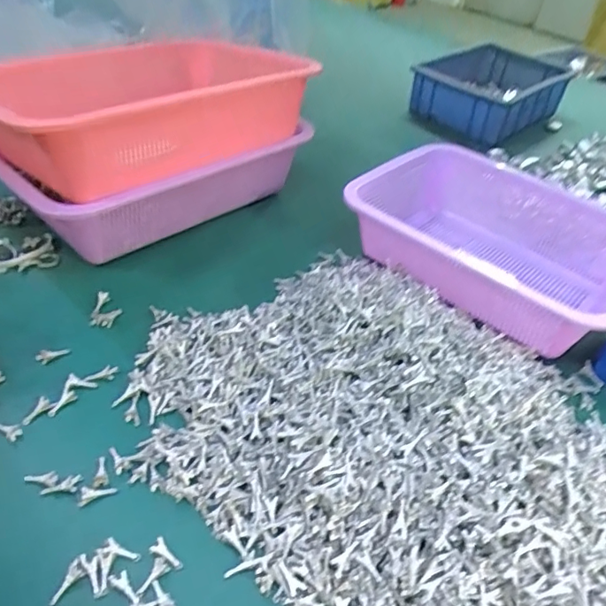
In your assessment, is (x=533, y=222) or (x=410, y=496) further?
(x=533, y=222)

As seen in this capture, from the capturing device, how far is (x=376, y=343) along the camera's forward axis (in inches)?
14.57

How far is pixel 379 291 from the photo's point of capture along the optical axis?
0.421 meters

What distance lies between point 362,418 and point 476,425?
0.074 meters

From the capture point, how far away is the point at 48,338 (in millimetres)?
414

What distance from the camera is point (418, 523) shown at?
28.6cm

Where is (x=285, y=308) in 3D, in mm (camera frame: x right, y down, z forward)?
(-15, 5, 426)

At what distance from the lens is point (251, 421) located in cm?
35.1

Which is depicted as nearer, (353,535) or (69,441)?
(353,535)

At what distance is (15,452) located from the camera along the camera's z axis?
0.339m

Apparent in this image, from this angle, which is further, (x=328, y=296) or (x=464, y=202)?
(x=464, y=202)

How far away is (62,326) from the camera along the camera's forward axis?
1.384ft

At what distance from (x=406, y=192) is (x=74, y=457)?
41.3 cm

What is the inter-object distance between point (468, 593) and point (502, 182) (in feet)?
1.549

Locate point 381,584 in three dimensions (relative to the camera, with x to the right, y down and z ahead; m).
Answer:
(0.044, 0.156, 0.279)

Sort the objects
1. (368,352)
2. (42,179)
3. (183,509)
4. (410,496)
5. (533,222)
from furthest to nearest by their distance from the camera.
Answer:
(533,222) > (42,179) > (368,352) > (183,509) > (410,496)

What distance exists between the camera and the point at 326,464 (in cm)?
30.7

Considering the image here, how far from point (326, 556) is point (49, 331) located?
0.282 meters

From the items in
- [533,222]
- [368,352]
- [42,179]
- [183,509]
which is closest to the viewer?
[183,509]

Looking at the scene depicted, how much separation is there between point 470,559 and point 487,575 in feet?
0.037

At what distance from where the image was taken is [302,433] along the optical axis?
1.078 ft

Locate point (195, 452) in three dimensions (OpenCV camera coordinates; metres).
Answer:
(-0.070, 0.098, 0.337)

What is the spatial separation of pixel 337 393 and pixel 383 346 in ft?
0.157
